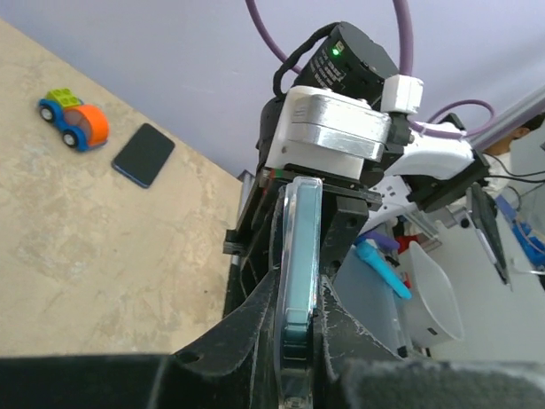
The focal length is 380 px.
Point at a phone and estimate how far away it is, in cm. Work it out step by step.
Pixel: (139, 161)
Endpoints: (127, 143), (161, 167)
Apparent span = √((161 − 127)² + (167 − 143)²) = 42 px
True span ≈ 7.0 cm
Distance from the camera = focal length × true span ÷ apparent span = 380 × 7.0 ÷ 42 = 63.3 cm
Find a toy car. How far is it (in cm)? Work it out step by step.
Pixel: (76, 117)
Endpoints: (61, 133), (90, 104)
Apparent span = √((90 − 61)² + (133 − 104)²) = 41 px
True span ≈ 6.1 cm
Distance from the camera = focal length × true span ÷ apparent span = 380 × 6.1 ÷ 41 = 56.5 cm
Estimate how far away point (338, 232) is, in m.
0.228
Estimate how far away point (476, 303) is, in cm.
232.8
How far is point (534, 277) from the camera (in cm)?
216.4
